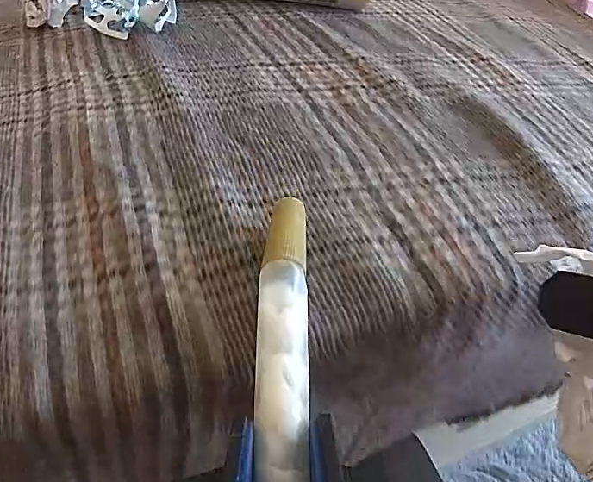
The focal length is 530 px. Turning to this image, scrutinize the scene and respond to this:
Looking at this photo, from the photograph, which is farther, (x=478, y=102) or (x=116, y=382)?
(x=478, y=102)

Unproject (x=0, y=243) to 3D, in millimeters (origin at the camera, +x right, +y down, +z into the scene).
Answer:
(-99, -1, 159)

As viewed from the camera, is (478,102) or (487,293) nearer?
(487,293)

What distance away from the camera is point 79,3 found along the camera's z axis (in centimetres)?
28.9

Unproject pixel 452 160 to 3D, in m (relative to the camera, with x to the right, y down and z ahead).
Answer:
(0.067, -0.036, 0.223)

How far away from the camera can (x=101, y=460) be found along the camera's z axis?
13.9 cm

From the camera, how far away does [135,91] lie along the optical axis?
235 millimetres

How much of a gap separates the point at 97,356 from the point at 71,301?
0.022 metres

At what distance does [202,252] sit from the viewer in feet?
0.548

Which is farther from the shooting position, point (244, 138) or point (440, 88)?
point (440, 88)

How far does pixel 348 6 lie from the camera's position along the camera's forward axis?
33.3 cm

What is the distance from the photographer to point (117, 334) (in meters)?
0.142

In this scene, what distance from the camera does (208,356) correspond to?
0.464ft

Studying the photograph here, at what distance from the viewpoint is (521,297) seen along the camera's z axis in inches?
7.15

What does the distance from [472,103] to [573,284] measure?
0.463 ft

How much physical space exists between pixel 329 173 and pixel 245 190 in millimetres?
34

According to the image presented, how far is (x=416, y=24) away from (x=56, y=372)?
0.313 meters

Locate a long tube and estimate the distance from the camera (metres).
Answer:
(281, 366), 0.124 metres
